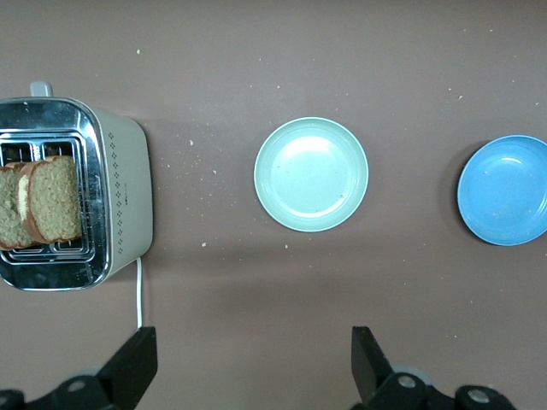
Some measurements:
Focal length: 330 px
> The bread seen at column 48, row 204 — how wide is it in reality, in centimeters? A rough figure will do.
Just about 7 centimeters.
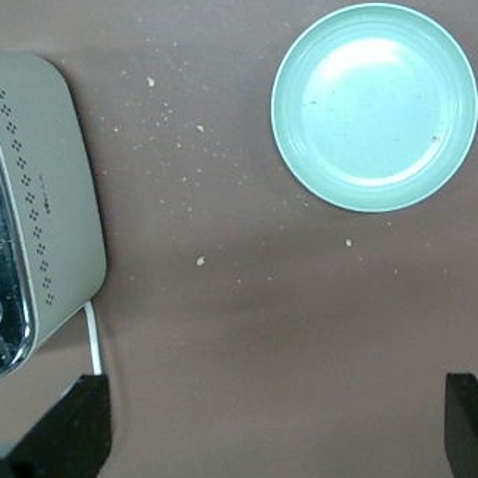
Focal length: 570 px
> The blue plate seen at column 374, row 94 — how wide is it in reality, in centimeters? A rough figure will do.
Just about 20 centimeters.
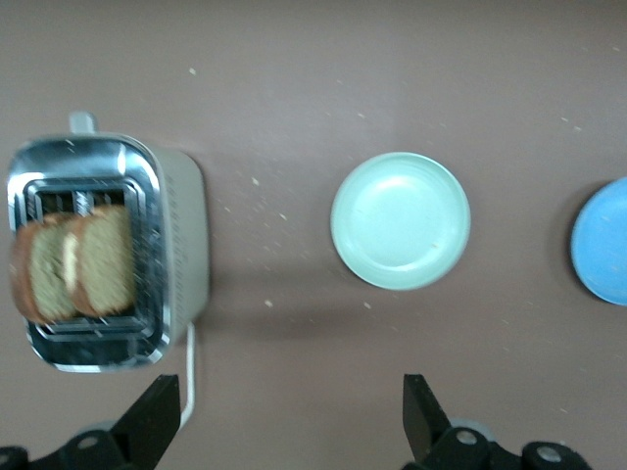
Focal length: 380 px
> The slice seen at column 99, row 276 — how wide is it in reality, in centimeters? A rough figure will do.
Just about 7 centimeters.
